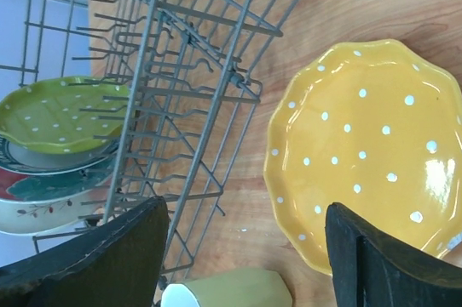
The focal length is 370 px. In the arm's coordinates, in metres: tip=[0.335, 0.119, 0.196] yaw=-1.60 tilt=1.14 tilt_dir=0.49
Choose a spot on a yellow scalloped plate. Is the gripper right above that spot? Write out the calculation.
Yellow scalloped plate: pixel (377, 147)
Where the gripper would land: (425, 191)
Offset right in the picture ≈ -0.037 m
Offset up in the picture ≈ 0.034 m
Picture right, in the arm's axes = (cos(yaw), sin(yaw)) = (cos(-1.60), sin(-1.60)) = (-0.029, -1.000)
Picture up, in the arm's axes = (-sin(yaw), cos(yaw)) = (1.000, -0.029)
Move = offset right · picture right + offset up · picture up = -0.037 · (-0.029, -1.000) + 0.034 · (1.000, -0.029) = (0.035, 0.036) m
Goal = tip + move = (0.335, 0.119) + (0.035, 0.036) = (0.370, 0.155) m
Distance to move = √(0.035² + 0.036²) = 0.050 m
Lined up (within 0.02 m)? 0.050 ≥ 0.02, so no
